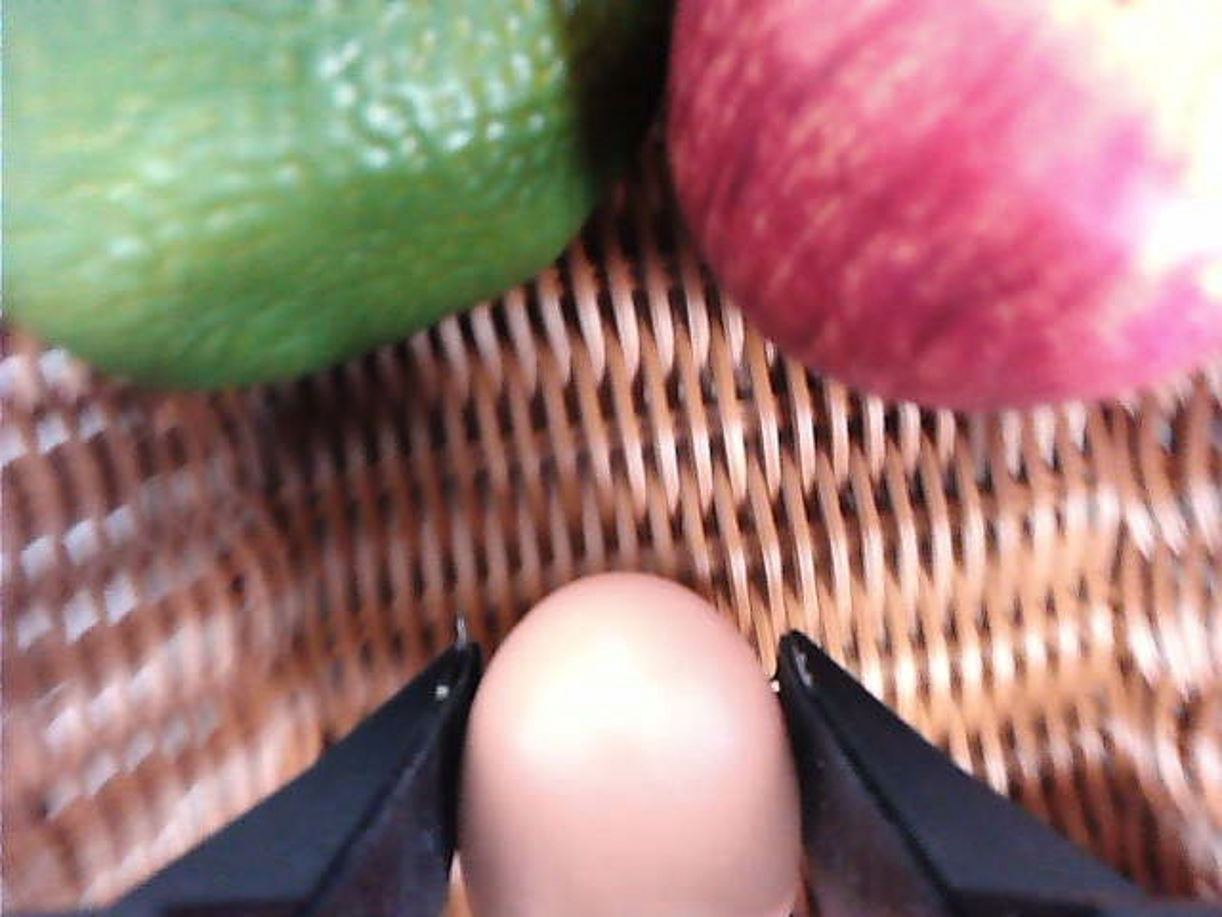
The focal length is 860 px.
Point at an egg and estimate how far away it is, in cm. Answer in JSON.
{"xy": [631, 784], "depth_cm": 9.1}
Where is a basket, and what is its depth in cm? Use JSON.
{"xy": [235, 564], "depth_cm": 13.0}
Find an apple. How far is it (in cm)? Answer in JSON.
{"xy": [957, 199], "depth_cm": 6.2}
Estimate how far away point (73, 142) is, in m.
0.075
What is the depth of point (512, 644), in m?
0.106
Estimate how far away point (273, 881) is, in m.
0.071
